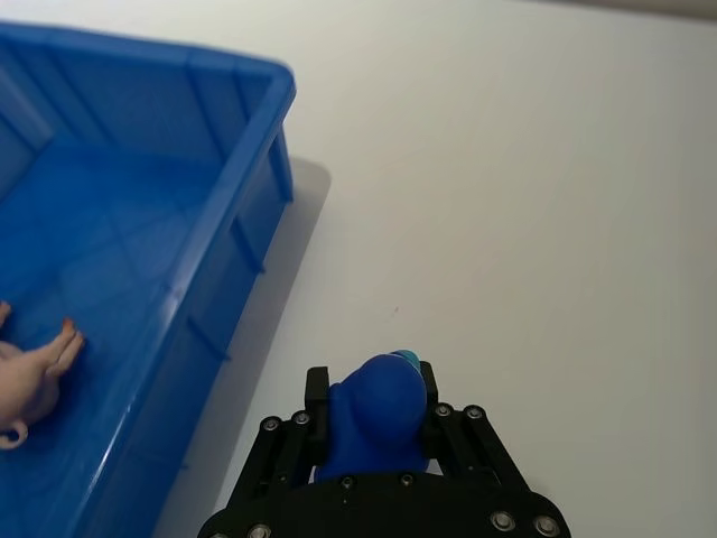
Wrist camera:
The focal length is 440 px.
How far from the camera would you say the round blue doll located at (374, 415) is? 145 millimetres
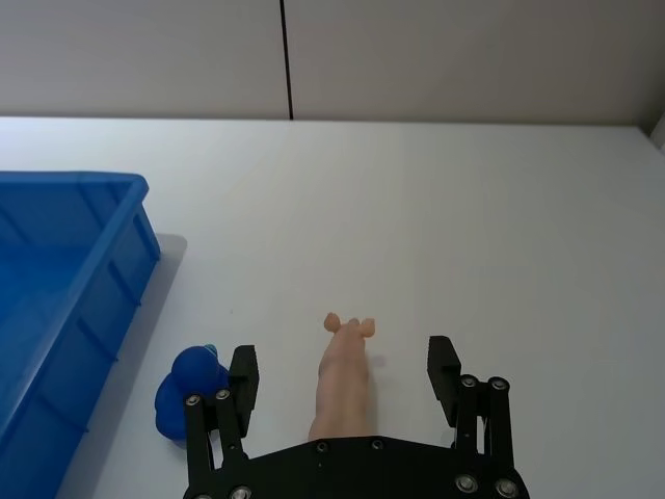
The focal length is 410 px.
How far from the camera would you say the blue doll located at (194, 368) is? 227 millimetres
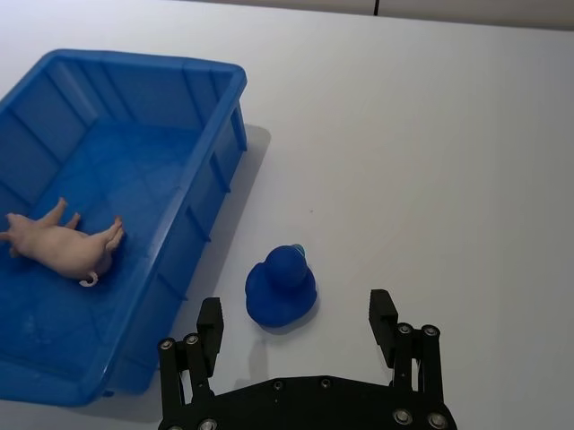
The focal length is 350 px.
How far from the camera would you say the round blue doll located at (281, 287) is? 215 millimetres
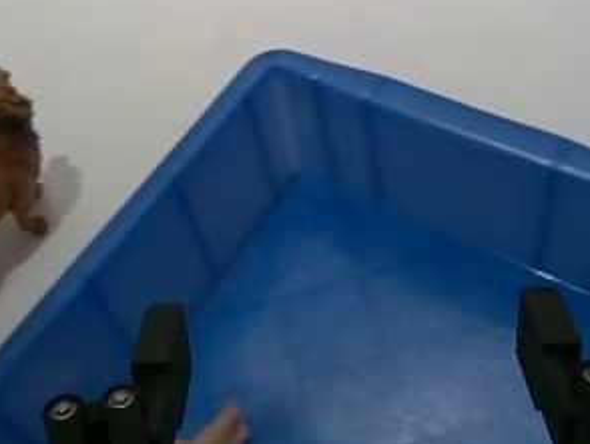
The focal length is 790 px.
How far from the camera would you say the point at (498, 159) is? 279 millimetres
